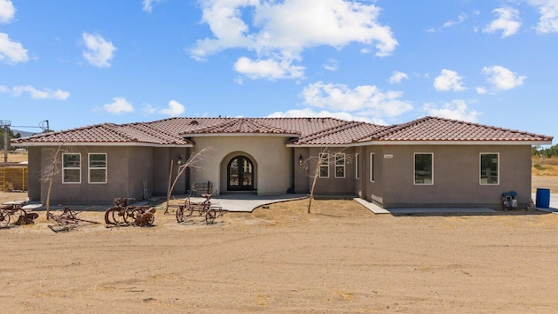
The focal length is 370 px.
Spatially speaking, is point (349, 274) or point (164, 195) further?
point (164, 195)

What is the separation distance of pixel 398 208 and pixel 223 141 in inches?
371

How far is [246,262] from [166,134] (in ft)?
49.3

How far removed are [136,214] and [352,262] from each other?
8.79m

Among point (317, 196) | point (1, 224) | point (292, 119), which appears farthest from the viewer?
point (292, 119)

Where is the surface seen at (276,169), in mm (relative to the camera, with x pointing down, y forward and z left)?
(702, 20063, 146)

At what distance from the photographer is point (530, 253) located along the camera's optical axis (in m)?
9.04

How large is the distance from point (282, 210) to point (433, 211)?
6166 millimetres

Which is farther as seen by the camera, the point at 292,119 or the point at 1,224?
the point at 292,119

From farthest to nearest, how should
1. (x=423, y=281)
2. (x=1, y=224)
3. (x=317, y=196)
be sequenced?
(x=317, y=196), (x=1, y=224), (x=423, y=281)

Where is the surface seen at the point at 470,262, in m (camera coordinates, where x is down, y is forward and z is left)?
(2.38, 8.32, -4.33)

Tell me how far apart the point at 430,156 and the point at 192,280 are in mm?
12145

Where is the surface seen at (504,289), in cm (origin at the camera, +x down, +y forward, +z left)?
(239, 664, -407)

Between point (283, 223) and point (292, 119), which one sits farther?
point (292, 119)

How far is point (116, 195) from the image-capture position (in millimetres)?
16696

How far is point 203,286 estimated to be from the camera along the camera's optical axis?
6845 mm

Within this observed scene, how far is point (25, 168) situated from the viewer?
23.0 m

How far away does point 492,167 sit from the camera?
51.8ft

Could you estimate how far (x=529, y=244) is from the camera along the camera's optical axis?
9914mm

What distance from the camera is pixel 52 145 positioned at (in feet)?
53.4

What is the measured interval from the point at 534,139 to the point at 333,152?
9.11 meters

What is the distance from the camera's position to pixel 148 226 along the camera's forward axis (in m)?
12.4

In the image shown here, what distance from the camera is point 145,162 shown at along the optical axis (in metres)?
18.7
